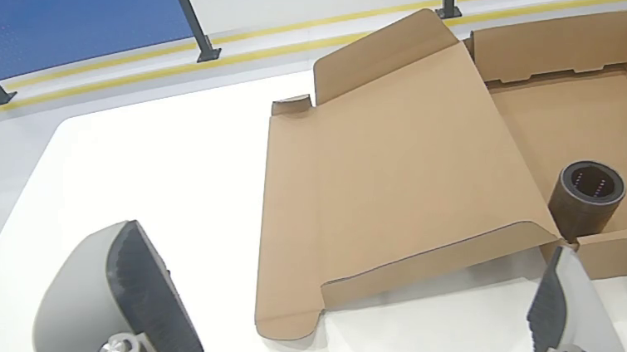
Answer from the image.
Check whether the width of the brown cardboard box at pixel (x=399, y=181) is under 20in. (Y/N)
Y
